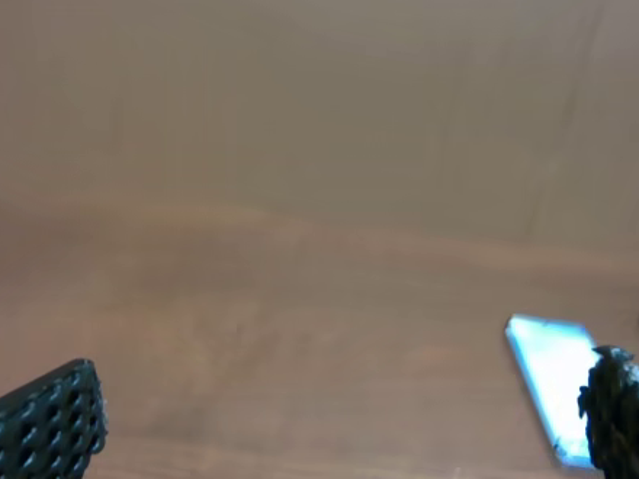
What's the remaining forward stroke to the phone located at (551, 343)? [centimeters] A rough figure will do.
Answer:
26
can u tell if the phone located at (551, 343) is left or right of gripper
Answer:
right
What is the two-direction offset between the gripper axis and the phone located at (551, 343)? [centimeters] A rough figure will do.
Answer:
right 20, down 22
